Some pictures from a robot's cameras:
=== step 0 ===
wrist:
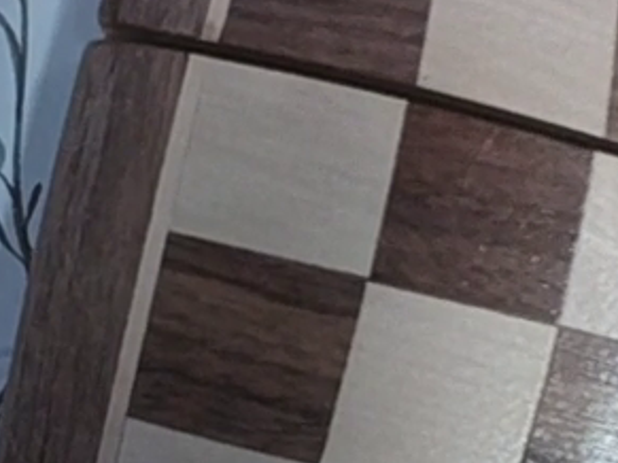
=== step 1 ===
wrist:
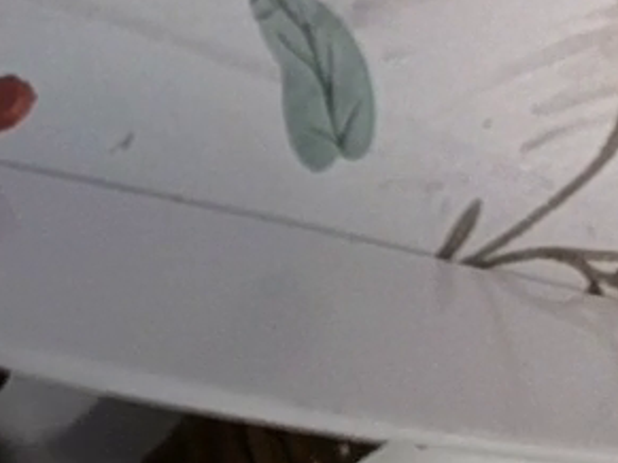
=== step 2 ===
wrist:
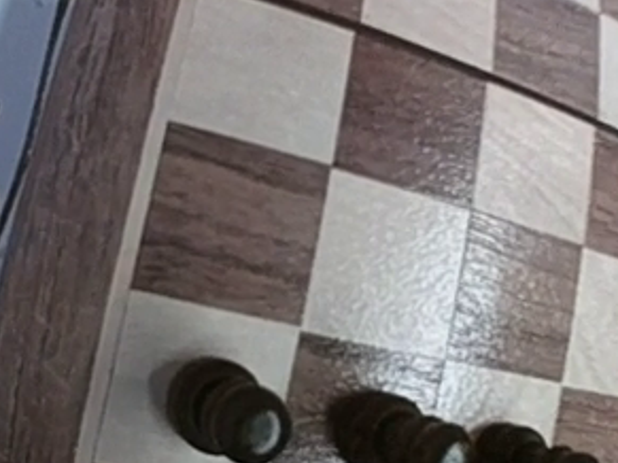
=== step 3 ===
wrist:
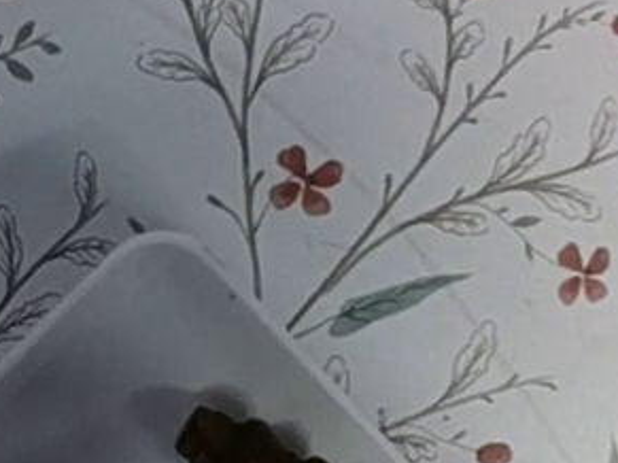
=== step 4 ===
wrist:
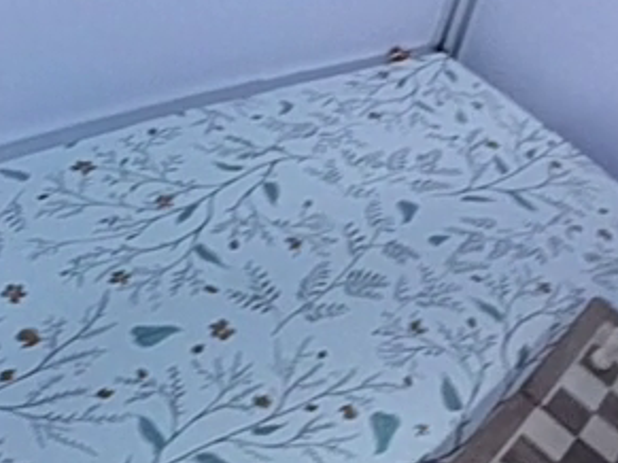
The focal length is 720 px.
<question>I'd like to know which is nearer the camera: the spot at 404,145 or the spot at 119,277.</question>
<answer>spot at 119,277</answer>
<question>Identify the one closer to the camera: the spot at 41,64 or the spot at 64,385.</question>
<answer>spot at 64,385</answer>
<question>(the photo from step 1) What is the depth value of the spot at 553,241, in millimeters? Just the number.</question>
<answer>84</answer>
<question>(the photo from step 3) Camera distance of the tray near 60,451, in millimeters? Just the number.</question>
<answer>131</answer>
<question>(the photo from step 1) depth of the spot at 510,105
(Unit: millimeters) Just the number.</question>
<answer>78</answer>
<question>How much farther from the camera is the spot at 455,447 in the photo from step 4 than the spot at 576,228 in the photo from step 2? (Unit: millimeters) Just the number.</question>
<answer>296</answer>
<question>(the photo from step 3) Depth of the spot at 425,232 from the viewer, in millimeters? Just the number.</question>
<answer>142</answer>
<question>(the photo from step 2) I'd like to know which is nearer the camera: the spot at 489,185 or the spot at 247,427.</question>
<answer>spot at 247,427</answer>
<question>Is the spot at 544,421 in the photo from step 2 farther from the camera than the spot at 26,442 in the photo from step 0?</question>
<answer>Yep.</answer>
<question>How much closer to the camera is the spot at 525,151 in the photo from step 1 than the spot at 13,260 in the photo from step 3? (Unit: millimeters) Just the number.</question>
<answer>52</answer>
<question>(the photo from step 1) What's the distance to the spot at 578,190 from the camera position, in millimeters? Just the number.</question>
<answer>82</answer>
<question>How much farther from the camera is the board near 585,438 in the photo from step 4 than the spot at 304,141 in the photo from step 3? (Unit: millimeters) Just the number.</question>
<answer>302</answer>
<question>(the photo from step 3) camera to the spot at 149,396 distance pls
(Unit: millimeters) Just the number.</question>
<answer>133</answer>
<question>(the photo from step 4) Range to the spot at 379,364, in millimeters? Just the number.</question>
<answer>485</answer>
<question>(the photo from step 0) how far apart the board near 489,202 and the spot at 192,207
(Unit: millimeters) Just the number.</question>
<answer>45</answer>
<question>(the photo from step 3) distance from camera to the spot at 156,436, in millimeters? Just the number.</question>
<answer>133</answer>
